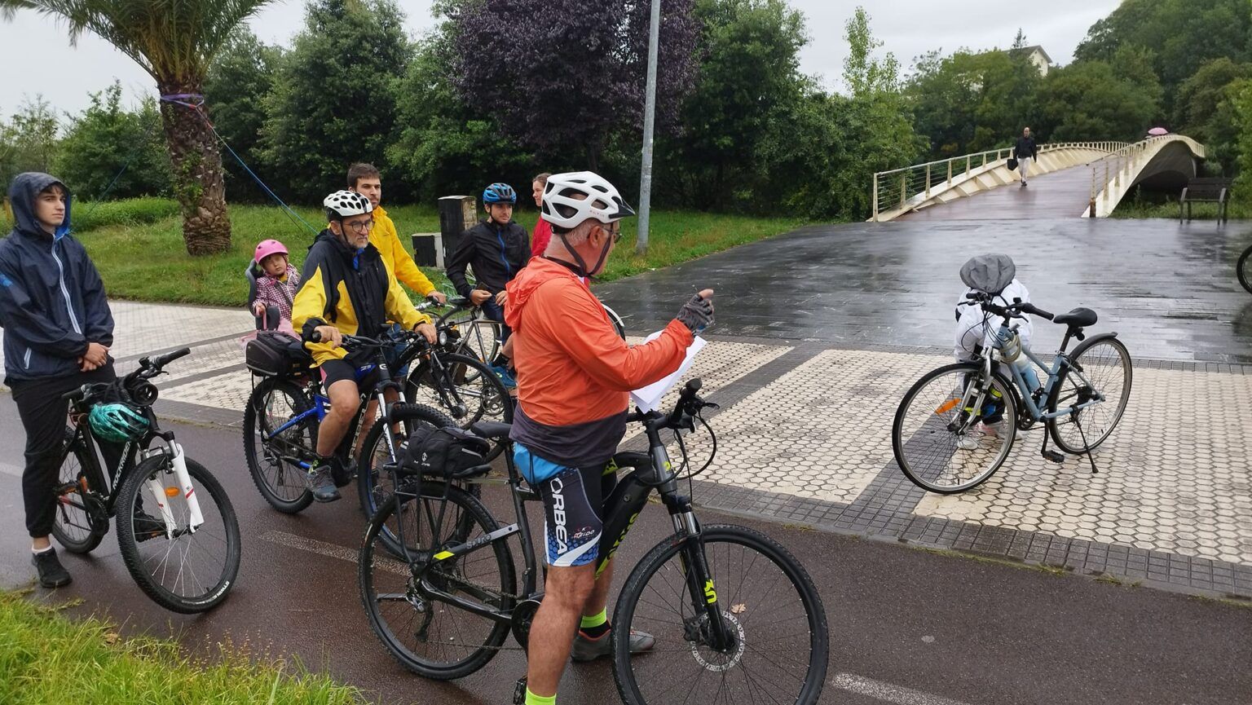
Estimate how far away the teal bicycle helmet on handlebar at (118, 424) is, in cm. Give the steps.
Endpoints: (88, 422), (149, 422)
Real span ≈ 28.4 cm
Span in pixels = 149 - 88 = 61 px
Focal length ≈ 860 px
Depth = focal length × real span / span in pixels = 860 × 28.4 / 61 = 400.4 cm
